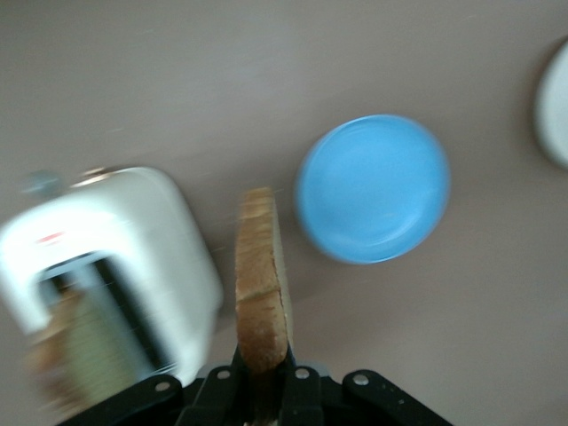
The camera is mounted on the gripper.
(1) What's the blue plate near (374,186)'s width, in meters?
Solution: 0.209 m
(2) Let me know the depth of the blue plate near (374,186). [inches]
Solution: 18.7 in
